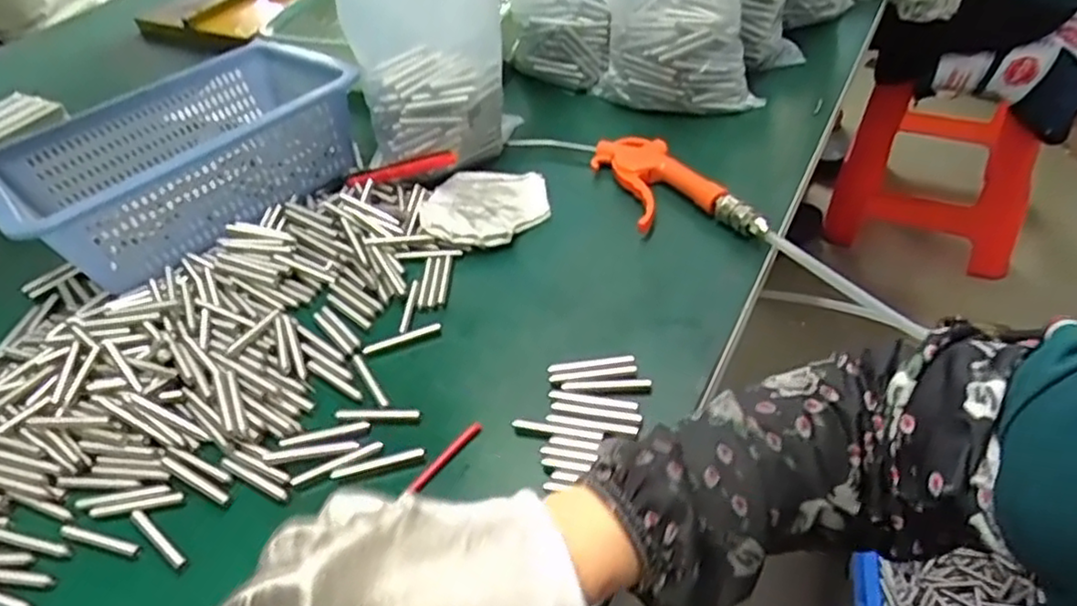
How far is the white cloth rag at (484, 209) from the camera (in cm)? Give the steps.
Endpoints: (418, 209), (550, 209)
Actual size ≈ 11.7 cm
Apparent size = 550 - 418 = 132 px
Focal length ≈ 680 px
Depth = focal length · actual size / apparent size = 680 · 11.7 / 132 = 60.3 cm
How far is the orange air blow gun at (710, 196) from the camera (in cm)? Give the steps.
Endpoints: (627, 137), (760, 238)
Actual size ≈ 14.2 cm
Apparent size = √((760 - 627)² + (238 - 137)²) = 167 px
Depth = focal length · actual size / apparent size = 680 · 14.2 / 167 = 57.8 cm
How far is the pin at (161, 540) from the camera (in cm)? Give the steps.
Endpoints: (132, 511), (183, 567)
Actual size ≈ 4.5 cm
Apparent size = √((183 - 132)² + (567 - 511)²) = 76 px
Depth = focal length · actual size / apparent size = 680 · 4.5 / 76 = 40.3 cm
